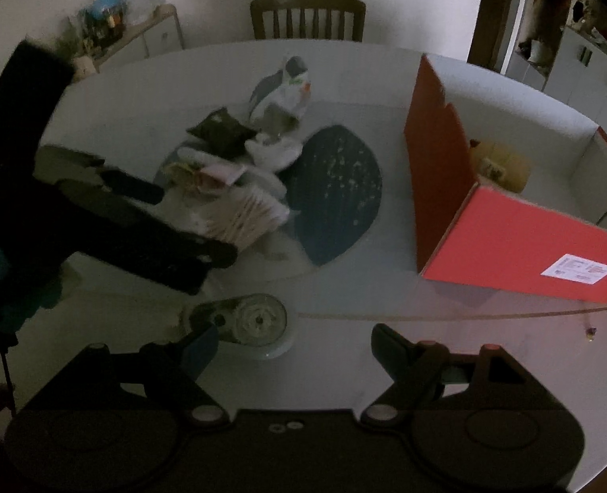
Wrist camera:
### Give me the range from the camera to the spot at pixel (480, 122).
27.4 cm.

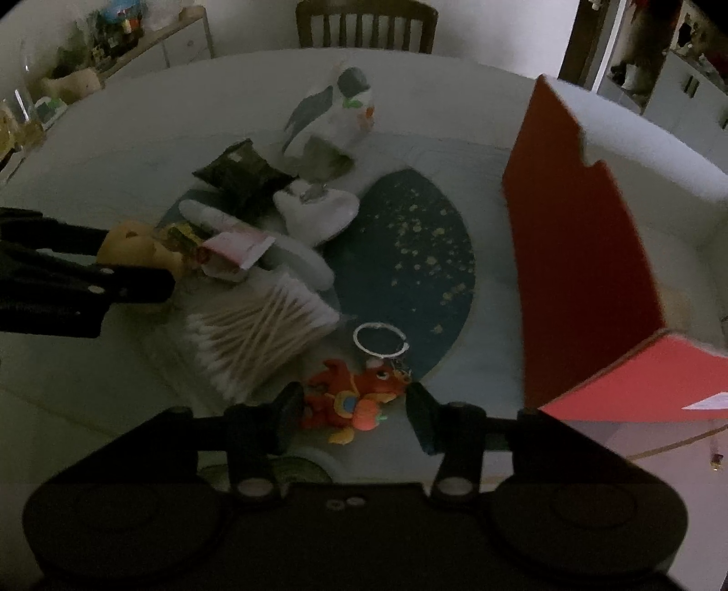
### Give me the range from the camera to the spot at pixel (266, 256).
18.1 cm.

